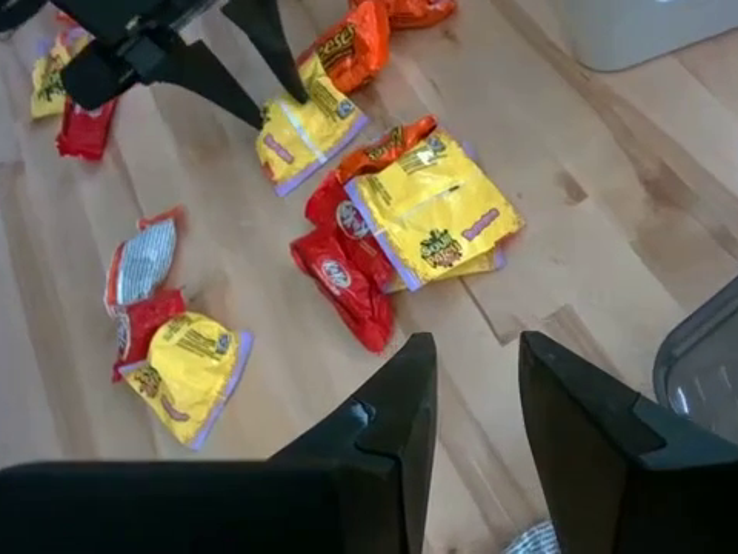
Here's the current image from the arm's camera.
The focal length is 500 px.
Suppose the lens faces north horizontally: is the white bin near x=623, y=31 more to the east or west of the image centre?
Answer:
East.
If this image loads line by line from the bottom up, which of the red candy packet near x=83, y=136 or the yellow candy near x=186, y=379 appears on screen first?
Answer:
The yellow candy.
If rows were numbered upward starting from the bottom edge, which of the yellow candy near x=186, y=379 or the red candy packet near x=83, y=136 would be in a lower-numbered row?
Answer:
The yellow candy.
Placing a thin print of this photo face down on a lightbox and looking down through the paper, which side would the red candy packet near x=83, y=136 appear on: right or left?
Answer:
Right.
